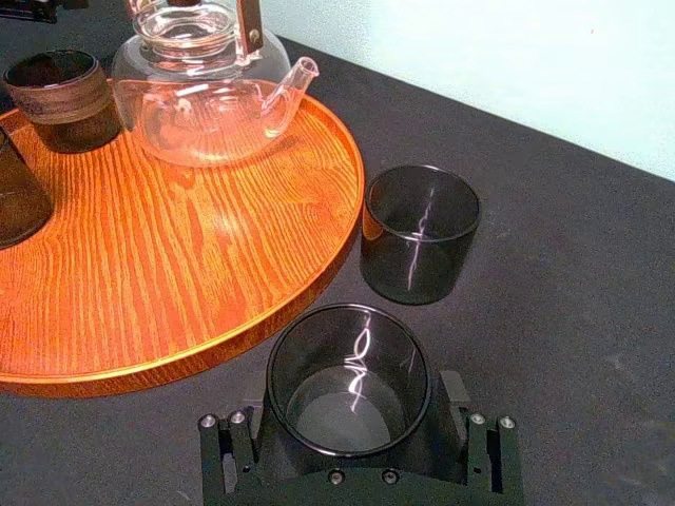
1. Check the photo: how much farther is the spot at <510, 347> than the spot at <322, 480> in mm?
115mm.
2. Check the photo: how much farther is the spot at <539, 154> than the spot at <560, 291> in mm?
97mm.
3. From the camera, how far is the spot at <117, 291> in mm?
256mm from the camera.
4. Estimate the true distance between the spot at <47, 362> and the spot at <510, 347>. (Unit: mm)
Close to 257mm.
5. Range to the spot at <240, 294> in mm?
It's about 256mm away.
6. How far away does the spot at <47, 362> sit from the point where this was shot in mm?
223mm, roughly.
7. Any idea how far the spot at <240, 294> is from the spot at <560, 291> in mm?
They're about 201mm apart.
